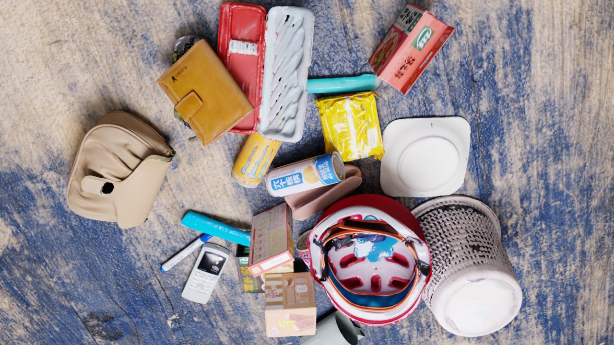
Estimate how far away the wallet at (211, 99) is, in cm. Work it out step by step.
Edges: (178, 59), (231, 129)
True span ≈ 13.6 cm
Span in pixels = √((231 - 178)² + (129 - 59)²) = 88 px
Focal length ≈ 440 px
Distance = focal length · true span / span in pixels = 440 · 13.6 / 88 = 68.0 cm
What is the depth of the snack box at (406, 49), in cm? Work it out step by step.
Edges: (432, 13), (385, 81)
True span ≈ 12.5 cm
Span in pixels = √((432 - 385)² + (81 - 13)²) = 83 px
Distance = focal length · true span / span in pixels = 440 · 12.5 / 83 = 66.3 cm
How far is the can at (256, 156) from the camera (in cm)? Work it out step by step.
Edges: (265, 137), (240, 185)
True span ≈ 9.4 cm
Span in pixels = √((265 - 240)² + (185 - 137)²) = 54 px
Distance = focal length · true span / span in pixels = 440 · 9.4 / 54 = 76.6 cm
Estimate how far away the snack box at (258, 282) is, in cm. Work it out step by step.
Edges: (237, 268), (293, 268)
True span ≈ 11.5 cm
Span in pixels = 293 - 237 = 56 px
Distance = focal length · true span / span in pixels = 440 · 11.5 / 56 = 90.4 cm
